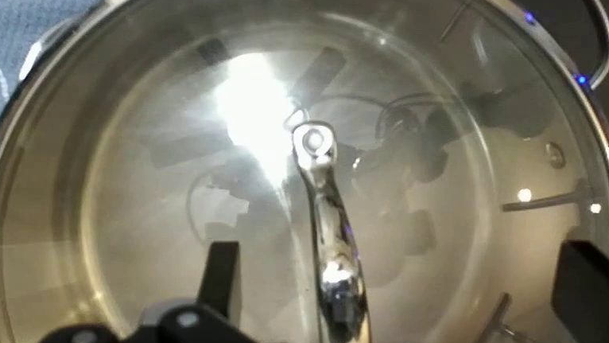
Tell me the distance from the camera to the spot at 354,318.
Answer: Roughly 6.4 inches
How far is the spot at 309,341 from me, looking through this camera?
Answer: Roughly 13.2 inches
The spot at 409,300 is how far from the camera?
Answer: Roughly 13.4 inches
